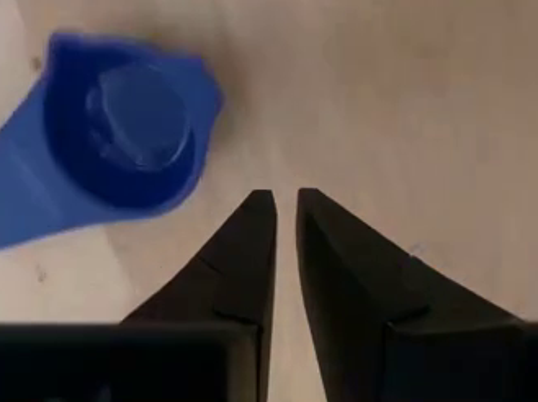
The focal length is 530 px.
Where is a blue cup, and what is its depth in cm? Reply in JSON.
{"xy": [94, 157], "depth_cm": 16.0}
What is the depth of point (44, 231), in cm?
17.3
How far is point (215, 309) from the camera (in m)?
0.06
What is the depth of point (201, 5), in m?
0.15
